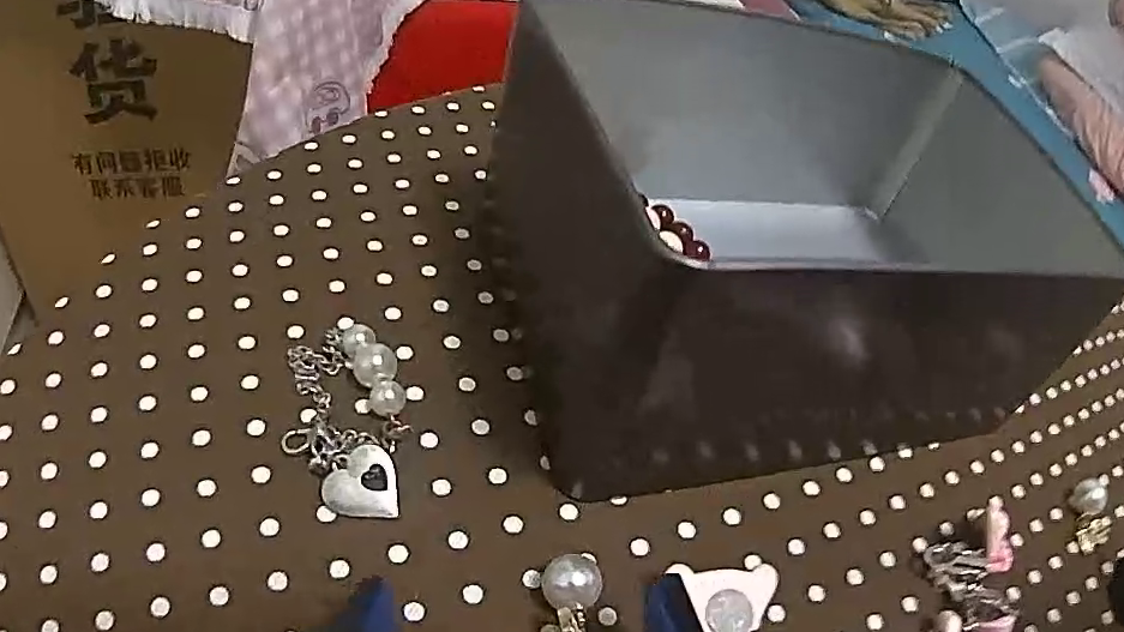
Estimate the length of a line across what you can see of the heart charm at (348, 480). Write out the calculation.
Physical span ~ 1.5 cm
Edges: (323, 480), (396, 480)
Apparent span = 396 - 323 = 73 px
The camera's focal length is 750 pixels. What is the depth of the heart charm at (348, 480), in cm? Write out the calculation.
Distance from the camera = focal length * physical span / apparent span = 750 * 1.5 / 73 = 15.4 cm
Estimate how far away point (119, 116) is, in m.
0.688
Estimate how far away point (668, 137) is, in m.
0.195
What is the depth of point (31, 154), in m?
0.699
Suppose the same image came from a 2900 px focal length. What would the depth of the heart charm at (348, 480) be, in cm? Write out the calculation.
Distance from the camera = focal length * physical span / apparent span = 2900 * 1.5 / 73 = 59.6 cm
